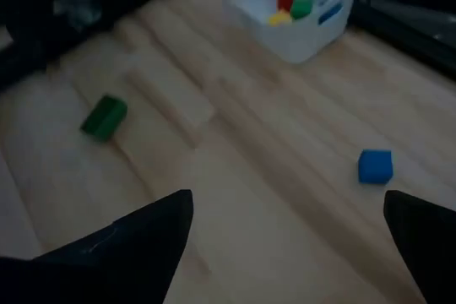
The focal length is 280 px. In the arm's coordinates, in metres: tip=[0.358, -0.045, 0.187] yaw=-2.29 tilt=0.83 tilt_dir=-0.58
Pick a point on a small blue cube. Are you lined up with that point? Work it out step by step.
Small blue cube: at (376, 172)
Where the gripper would land, going straight down: (305, 256)
Error right in the image ≈ 0.080 m
Error up in the image ≈ 0.079 m
Image right, in the arm's axes = (cos(yaw), sin(yaw)) = (cos(-2.29), sin(-2.29)) = (-0.659, -0.752)
Image up, in the arm's axes = (-sin(yaw), cos(yaw)) = (0.752, -0.659)
Move = error right × image right + error up × image up = 0.080 × (-0.659, -0.752) + 0.079 × (0.752, -0.659) = (0.007, -0.112) m
New position = tip + move = (0.358, -0.045) + (0.007, -0.112) = (0.365, -0.157) m
Distance to move = √(0.007² + (-0.112)²) = 0.112 m
Lined up (within 0.02 m)? 0.112 ≥ 0.02, so no
